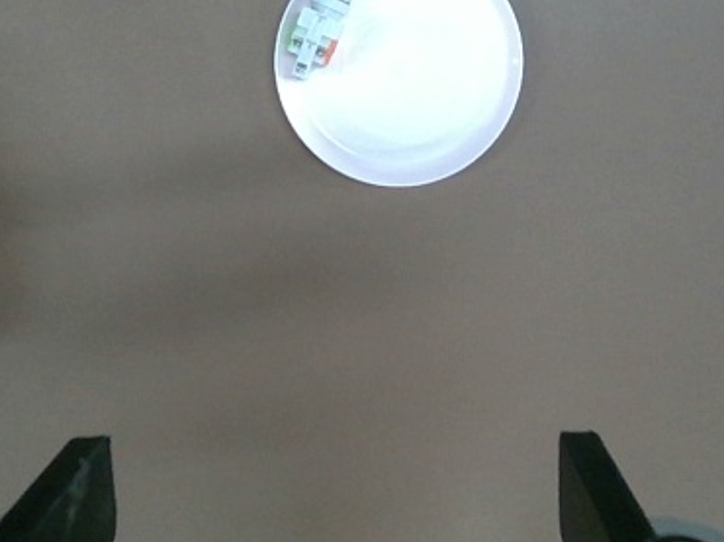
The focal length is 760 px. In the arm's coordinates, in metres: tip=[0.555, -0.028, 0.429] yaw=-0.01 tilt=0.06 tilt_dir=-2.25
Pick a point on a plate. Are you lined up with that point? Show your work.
Plate: pixel (413, 96)
Where the gripper would land: (385, 162)
Error right in the image ≈ 0.023 m
Error up in the image ≈ 0.049 m
Image right, in the arm's axes = (cos(yaw), sin(yaw)) = (cos(-0.01), sin(-0.01)) = (1.000, -0.010)
Image up, in the arm's axes = (-sin(yaw), cos(yaw)) = (0.010, 1.000)
Move = error right × image right + error up × image up = 0.023 × (1.000, -0.010) + 0.049 × (0.010, 1.000) = (0.023, 0.049) m
Goal = tip + move = (0.555, -0.028) + (0.023, 0.049) = (0.578, 0.021) m
Length of the move = √(0.023² + 0.049²) = 0.054 m
Lined up (within 0.02 m)? 0.054 ≥ 0.02, so no
